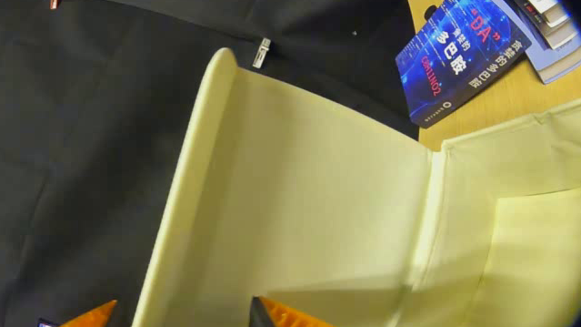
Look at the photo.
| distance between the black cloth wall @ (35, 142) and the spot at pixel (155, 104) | 356 mm |
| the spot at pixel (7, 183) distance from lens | 510 mm |
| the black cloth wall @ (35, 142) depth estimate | 564 mm |
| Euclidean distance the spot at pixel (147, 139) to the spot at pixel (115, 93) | 182 mm |
